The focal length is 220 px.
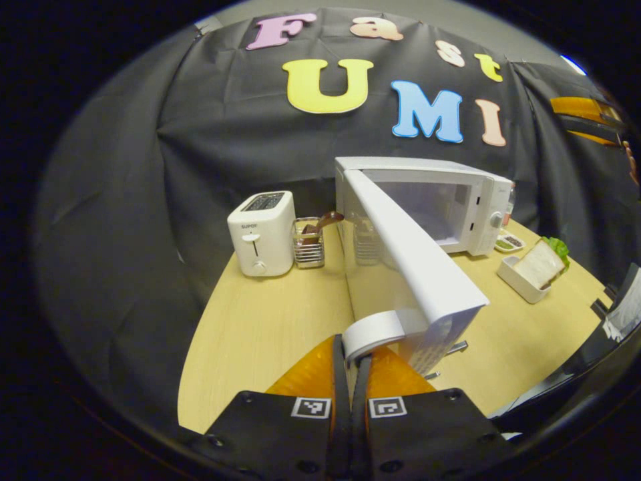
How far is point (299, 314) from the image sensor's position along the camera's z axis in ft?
1.273

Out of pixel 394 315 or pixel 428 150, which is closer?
pixel 394 315

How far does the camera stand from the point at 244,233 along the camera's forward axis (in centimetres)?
43.5

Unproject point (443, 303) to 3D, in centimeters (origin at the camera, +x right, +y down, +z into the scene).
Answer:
(5.6, 3.3, 8.3)

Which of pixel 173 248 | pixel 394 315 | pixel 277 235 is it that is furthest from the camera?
pixel 173 248

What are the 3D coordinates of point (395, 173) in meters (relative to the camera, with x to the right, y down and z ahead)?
(0.147, -0.155, 0.391)

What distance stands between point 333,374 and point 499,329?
1.295ft

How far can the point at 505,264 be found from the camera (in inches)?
15.22

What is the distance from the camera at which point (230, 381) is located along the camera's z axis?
9.49 inches

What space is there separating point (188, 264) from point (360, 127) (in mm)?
972

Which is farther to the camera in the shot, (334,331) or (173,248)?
(173,248)

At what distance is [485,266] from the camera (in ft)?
1.491

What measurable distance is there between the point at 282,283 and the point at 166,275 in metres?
0.543

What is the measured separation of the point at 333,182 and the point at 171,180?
65.2 cm

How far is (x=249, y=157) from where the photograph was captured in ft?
2.254

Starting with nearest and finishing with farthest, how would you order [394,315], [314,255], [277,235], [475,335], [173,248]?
[394,315]
[475,335]
[277,235]
[314,255]
[173,248]

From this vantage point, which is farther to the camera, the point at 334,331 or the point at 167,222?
the point at 167,222

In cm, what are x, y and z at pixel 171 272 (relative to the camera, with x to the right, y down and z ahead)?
(-59.8, 13.7, 68.8)

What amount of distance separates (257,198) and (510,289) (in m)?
0.729

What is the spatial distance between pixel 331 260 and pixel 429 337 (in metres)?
0.475

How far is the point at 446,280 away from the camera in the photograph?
9.6 cm

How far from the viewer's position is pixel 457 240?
50.8 centimetres

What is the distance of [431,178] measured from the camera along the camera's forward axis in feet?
1.294
